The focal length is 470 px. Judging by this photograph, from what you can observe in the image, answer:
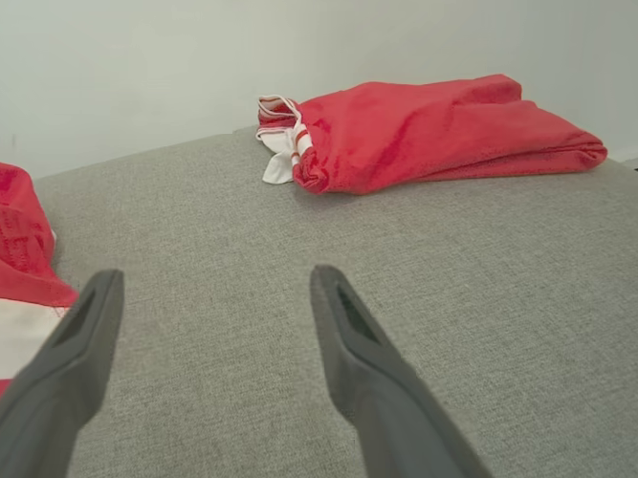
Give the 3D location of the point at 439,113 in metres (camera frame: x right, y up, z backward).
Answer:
(0.078, 0.084, -0.337)

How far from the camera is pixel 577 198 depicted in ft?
1.040

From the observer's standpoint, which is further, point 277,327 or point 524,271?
point 524,271

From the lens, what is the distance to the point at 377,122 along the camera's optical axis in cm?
33.6

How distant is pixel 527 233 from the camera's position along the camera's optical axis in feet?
0.940

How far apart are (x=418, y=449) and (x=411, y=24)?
67.4 cm

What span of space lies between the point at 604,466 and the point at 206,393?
151mm

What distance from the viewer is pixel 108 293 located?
0.093m

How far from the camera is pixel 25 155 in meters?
0.547

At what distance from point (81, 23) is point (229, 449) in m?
0.527

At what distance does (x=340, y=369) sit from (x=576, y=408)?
148mm

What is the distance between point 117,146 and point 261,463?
522mm

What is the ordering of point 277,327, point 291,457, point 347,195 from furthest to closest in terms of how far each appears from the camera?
point 347,195 > point 277,327 > point 291,457

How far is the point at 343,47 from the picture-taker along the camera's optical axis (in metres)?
0.638

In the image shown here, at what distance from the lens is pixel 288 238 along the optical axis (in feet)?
0.934

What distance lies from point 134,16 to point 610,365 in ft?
1.824

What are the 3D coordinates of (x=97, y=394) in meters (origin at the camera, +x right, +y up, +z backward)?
(-0.041, -0.029, -0.080)

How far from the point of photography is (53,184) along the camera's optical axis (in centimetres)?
38.5

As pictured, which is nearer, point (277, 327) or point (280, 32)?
point (277, 327)

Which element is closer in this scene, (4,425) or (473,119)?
(4,425)

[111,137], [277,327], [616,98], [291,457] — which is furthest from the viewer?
[616,98]

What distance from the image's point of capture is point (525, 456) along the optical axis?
0.587ft

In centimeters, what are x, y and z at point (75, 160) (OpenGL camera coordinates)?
(-31.8, 10.6, -57.2)
